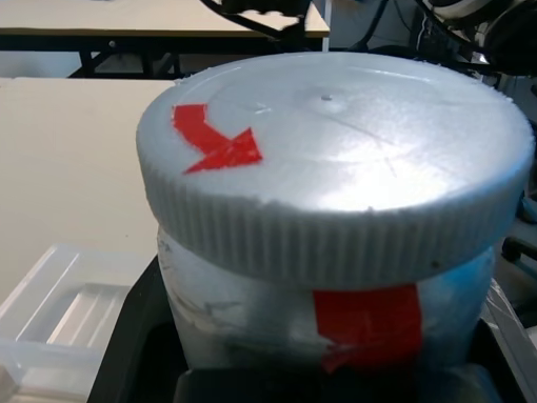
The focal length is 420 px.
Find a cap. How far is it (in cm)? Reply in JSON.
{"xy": [344, 170], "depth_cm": 5.8}
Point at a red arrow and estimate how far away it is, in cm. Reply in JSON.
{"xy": [239, 150], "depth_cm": 6.2}
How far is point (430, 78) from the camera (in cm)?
8.0
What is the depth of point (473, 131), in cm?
6.4
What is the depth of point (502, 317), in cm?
7.6
